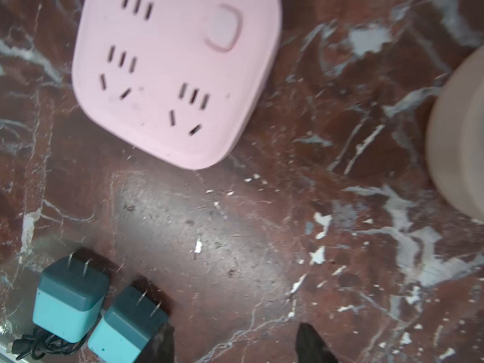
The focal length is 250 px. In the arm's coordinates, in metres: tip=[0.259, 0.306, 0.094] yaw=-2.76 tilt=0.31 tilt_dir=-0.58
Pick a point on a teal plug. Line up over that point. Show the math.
Teal plug: at (73, 286)
Where the gripper would land: (251, 241)
Offset right in the picture ≈ -0.123 m
Offset up in the picture ≈ -0.029 m
Picture right, in the arm's axes = (cos(yaw), sin(yaw)) = (cos(-2.76), sin(-2.76)) = (-0.928, -0.372)
Picture up, in the arm's axes = (-sin(yaw), cos(yaw)) = (0.372, -0.928)
Move = offset right × picture right + offset up × picture up = -0.123 × (-0.928, -0.372) + (-0.029) × (0.372, -0.928) = (0.103, 0.073) m
New position = tip + move = (0.259, 0.306) + (0.103, 0.073) = (0.362, 0.379) m
Length of the move = √(0.103² + 0.073²) = 0.126 m
Lined up already (within 0.02 m)? 0.126 ≥ 0.02, so no
